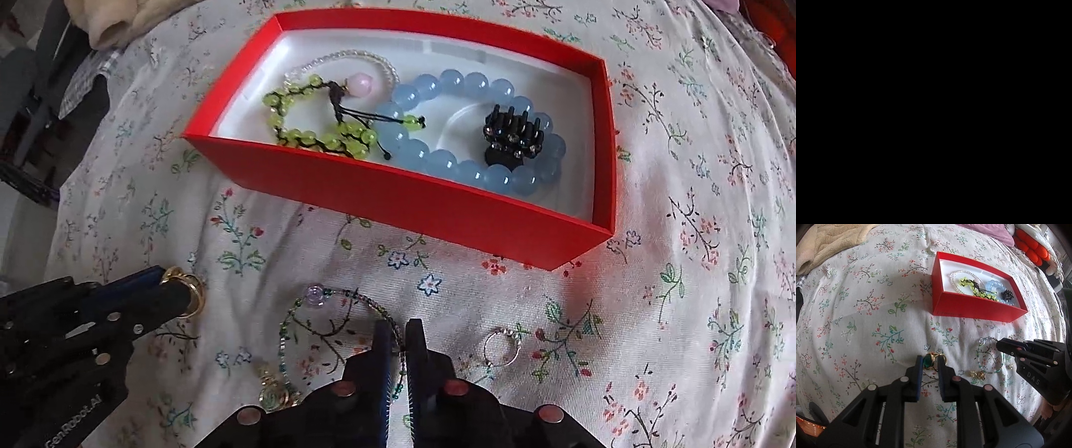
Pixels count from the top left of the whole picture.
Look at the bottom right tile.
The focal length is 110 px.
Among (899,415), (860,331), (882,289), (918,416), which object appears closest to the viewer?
(899,415)

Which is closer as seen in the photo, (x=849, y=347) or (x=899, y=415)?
(x=899, y=415)

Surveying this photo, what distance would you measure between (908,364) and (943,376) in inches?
2.35

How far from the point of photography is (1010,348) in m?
0.12

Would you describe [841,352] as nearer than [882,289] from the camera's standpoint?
Yes

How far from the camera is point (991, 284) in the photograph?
0.501 feet

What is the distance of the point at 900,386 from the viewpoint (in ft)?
0.23

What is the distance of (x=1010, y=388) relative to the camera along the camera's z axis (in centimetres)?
13.6

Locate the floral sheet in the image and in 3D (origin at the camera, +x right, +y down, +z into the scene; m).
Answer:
(865, 310), at (-0.102, -0.035, 0.144)

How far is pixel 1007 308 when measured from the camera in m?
0.13

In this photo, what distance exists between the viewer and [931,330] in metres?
0.15

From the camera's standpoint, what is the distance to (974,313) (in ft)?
0.51

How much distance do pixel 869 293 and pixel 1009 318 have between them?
10.55 inches

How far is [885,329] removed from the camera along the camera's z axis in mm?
139

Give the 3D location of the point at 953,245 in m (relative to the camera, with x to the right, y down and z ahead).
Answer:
(0.067, -0.247, 0.221)

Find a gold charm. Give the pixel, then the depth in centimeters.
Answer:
(977,374), 14.1 centimeters

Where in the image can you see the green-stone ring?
(929, 362)

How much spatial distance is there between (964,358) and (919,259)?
211 millimetres

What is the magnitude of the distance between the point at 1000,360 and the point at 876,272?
288mm

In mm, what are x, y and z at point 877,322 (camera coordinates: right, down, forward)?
(-77, -15, 141)
